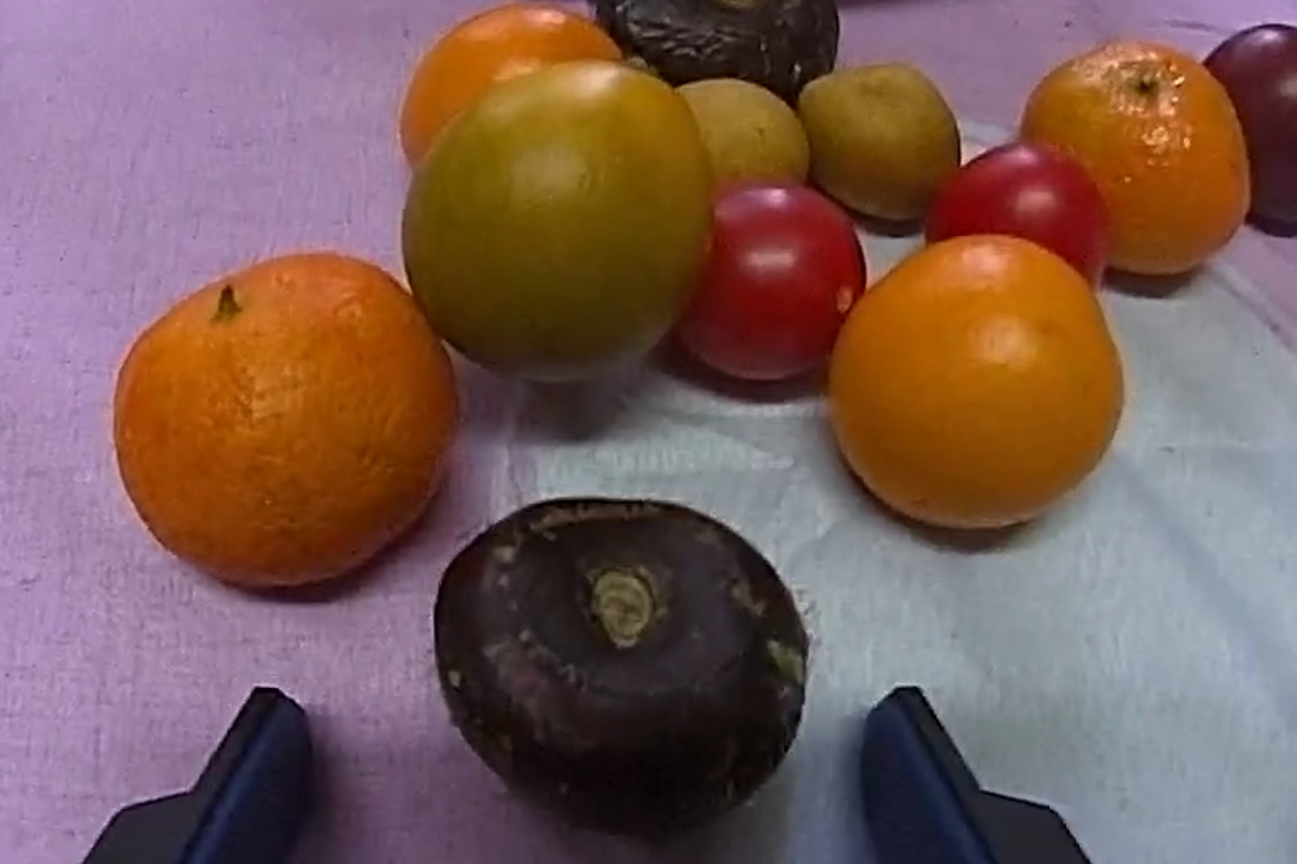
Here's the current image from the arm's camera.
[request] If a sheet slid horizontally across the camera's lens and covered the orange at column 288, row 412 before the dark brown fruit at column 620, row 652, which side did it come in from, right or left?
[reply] left
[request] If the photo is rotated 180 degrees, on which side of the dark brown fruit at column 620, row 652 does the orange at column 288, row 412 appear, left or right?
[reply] right
